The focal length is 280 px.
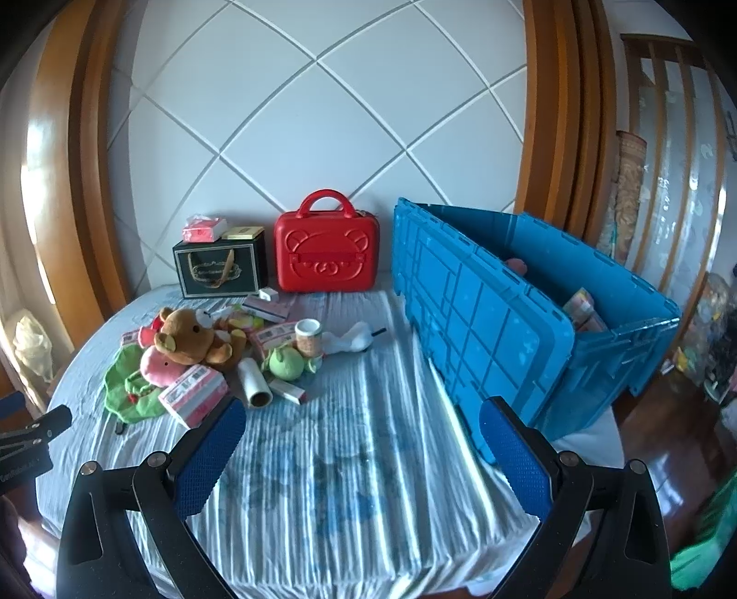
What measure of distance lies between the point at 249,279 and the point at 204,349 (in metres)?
0.362

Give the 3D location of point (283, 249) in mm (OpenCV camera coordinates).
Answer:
(-232, -137, 746)

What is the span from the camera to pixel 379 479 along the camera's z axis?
357 mm

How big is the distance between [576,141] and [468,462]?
3.595 ft

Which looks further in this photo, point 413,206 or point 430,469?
point 413,206

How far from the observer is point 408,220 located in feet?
1.853

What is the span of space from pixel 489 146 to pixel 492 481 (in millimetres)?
1000

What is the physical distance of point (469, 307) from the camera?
1.138 ft

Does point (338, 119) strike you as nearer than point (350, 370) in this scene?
No

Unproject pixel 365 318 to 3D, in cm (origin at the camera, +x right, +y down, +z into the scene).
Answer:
(-0.9, 4.8, 73.7)

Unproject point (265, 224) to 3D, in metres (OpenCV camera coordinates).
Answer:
(-0.332, -0.247, 0.862)

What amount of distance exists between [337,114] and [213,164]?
16.34 inches

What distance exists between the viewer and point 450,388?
1.452 ft

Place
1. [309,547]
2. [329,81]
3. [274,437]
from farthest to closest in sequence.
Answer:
[329,81] → [274,437] → [309,547]

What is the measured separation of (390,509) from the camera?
313 millimetres

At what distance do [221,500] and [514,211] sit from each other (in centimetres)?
116.7

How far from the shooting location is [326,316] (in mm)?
739

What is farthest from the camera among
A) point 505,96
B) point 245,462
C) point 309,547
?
point 505,96

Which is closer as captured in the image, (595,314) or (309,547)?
(309,547)

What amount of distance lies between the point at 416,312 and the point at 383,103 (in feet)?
2.191

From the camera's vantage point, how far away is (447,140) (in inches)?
32.46

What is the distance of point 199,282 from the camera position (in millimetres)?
755

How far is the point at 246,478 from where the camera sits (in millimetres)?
335
